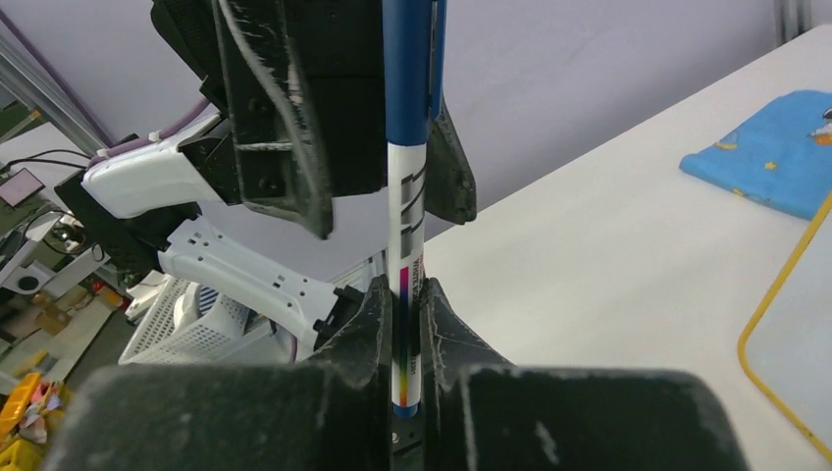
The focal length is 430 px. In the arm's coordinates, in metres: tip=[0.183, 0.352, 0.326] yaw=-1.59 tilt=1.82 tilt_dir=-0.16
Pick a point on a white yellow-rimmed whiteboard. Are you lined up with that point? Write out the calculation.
White yellow-rimmed whiteboard: pixel (784, 348)
Where the gripper would land if it went straight down: (409, 284)
Gap right in the image ~ 0.169 m
Gap up in the image ~ 0.095 m (measured in the arm's xy plane; from this camera angle, the point appears below the landing spot)
Image right, in the arm's axes = (cos(yaw), sin(yaw)) = (cos(-1.59), sin(-1.59)) = (-0.019, -1.000)
Image up, in the arm's axes = (-sin(yaw), cos(yaw)) = (1.000, -0.019)
Move = gap right * image right + gap up * image up = 0.169 * (-0.019, -1.000) + 0.095 * (1.000, -0.019) = (0.092, -0.171) m
Goal = tip + move = (0.183, 0.352) + (0.092, -0.171) = (0.275, 0.181) m
Length of the move = sqrt(0.092**2 + (-0.171)**2) = 0.194 m
Lined up (within 0.02 m)? 0.194 >= 0.02, so no
